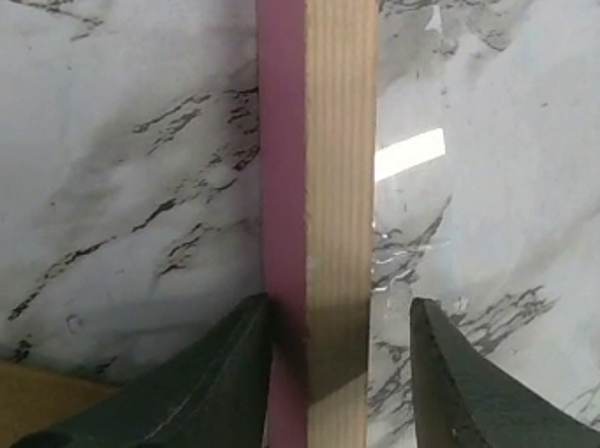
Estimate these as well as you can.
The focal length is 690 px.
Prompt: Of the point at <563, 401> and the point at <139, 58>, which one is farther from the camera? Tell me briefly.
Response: It would be the point at <563, 401>.

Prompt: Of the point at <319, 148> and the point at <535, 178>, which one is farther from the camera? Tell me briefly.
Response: It would be the point at <535, 178>.

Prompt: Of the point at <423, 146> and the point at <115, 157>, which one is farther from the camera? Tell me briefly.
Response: It would be the point at <423, 146>.

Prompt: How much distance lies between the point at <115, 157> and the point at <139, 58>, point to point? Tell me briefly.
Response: Around 0.7 inches.

